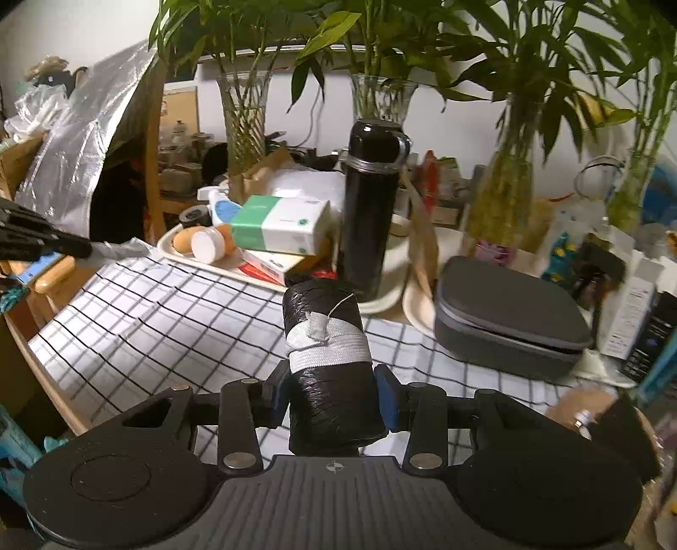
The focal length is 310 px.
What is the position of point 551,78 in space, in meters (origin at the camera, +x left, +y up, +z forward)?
(-0.293, 0.290, 0.276)

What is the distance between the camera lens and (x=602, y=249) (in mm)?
335

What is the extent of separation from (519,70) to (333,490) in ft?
1.607

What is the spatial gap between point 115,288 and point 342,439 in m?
0.491

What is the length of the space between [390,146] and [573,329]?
0.974 ft

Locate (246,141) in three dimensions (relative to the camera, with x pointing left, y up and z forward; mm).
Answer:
(163, 288, 533)

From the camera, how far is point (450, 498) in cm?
4.6

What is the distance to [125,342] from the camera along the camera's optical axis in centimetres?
35.5

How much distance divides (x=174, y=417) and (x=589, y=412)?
428mm

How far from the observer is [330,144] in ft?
3.330

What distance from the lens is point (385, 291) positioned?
45.3 centimetres

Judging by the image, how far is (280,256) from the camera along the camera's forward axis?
0.458 m

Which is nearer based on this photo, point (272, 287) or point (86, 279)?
point (272, 287)

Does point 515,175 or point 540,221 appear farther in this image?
point 540,221

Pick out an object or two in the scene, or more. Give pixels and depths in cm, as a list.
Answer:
- checked cloth (148,305): 41.4 cm
- grey zip case (507,317): 31.7 cm
- black flask (370,207): 35.7 cm

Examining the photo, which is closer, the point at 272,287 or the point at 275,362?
the point at 275,362

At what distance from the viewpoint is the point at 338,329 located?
0.138 meters

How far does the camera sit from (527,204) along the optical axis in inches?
16.66
